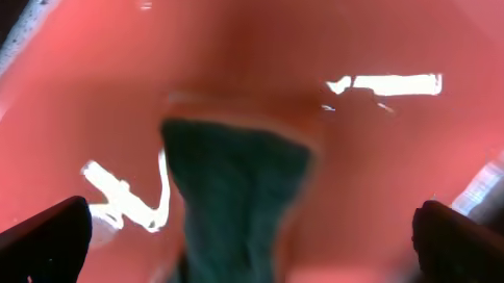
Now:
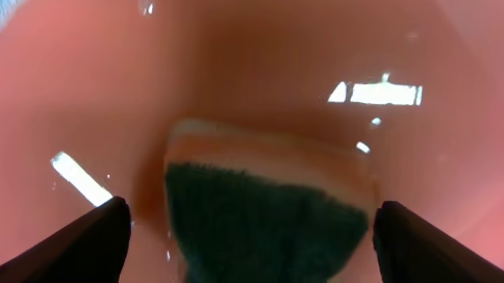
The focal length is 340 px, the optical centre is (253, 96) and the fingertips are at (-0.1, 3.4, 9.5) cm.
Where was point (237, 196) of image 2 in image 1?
[215, 139]
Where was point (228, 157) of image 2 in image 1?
[208, 115]
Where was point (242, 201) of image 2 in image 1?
[218, 142]
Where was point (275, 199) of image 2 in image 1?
[238, 138]
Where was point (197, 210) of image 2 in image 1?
[186, 151]
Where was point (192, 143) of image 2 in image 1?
[182, 105]
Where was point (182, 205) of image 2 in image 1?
[175, 148]
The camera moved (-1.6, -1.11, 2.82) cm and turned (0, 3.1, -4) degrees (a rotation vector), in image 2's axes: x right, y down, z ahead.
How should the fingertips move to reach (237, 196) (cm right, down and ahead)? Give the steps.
Same point in image 1: (215, 139)
Lens distortion: small
With the camera's turn undone = (215, 139) rotated by (0, -3.1, 4) degrees = (193, 136)
Shift in y = 136 − 196 = -60 px
Pixels from centre = 136 − 96 = 40 px
Depth = (focal length × move down − pixels from centre × move ahead) / shift = (340 × (-1.11) − 40 × 2.82) / (-60) = (-377.4 − 112.8) / (-60) = -490.2 / (-60) = 8.2 cm
Right of the camera = (x − centre x) × depth / focal length = (237 − 253) × 8.2 / 340 = -0.4 cm
Down from the camera = (y − centre y) × depth / focal length = (196 − 96) × 8.2 / 340 = 2.4 cm
Offset = (right, down, depth) − fingertips = (-0.4, 2.4, 8.2) − (-0.1, 3.4, 9.5) = (-0.3, -1.0, -1.3) cm
Between the fingers? maybe
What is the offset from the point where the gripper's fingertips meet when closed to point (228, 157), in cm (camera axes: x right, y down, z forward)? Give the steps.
Same point in image 1: (208, 115)
Lens distortion: small
With the camera's turn undone = (208, 115) rotated by (0, -3.1, 4) degrees = (188, 111)
Shift in y = 111 − 157 = -46 px
Pixels from centre = 111 − 96 = 15 px
Depth = (focal length × move down − pixels from centre × move ahead) / shift = (340 × (-1.11) − 15 × 2.82) / (-46) = (-377.4 − 42.3) / (-46) = -419.7 / (-46) = 9.1 cm
Right of the camera = (x − centre x) × depth / focal length = (228 − 253) × 9.1 / 340 = -0.7 cm
Down from the camera = (y − centre y) × depth / focal length = (157 − 96) × 9.1 / 340 = 1.6 cm
Offset = (right, down, depth) − fingertips = (-0.7, 1.6, 9.1) − (-0.1, 3.4, 9.5) = (-0.6, -1.8, -0.4) cm
Between the fingers? maybe
